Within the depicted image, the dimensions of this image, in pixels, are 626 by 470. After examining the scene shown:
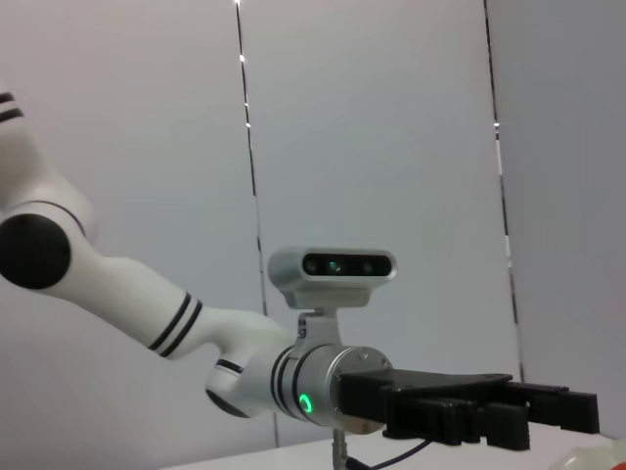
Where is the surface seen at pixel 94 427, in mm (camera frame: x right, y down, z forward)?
(-311, 264, 827)

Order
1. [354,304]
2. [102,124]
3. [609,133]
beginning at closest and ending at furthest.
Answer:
[354,304], [609,133], [102,124]

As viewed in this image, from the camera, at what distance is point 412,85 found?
0.947 m

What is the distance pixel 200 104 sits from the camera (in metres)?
0.878

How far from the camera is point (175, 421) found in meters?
0.849

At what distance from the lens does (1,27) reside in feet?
2.725

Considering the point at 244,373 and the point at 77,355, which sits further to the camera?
the point at 77,355

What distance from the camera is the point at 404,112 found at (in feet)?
3.093

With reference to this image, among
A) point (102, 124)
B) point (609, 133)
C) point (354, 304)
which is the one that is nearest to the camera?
point (354, 304)

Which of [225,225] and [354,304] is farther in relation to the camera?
[225,225]

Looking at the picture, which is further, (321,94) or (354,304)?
(321,94)

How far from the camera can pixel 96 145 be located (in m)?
0.847

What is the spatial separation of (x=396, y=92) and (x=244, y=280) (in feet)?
1.250

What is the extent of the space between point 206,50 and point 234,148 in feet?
0.491

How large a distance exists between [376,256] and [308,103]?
48.6 cm

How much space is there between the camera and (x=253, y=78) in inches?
35.48

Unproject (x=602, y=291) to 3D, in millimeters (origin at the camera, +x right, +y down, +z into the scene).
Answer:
(366, 71, 774)

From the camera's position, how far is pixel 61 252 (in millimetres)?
491

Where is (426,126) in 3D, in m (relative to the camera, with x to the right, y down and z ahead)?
(0.172, -0.175, 0.948)

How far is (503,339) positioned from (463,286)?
0.353 feet

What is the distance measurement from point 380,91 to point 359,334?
0.382 meters

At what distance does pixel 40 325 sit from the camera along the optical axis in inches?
32.32

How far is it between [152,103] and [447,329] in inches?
22.29
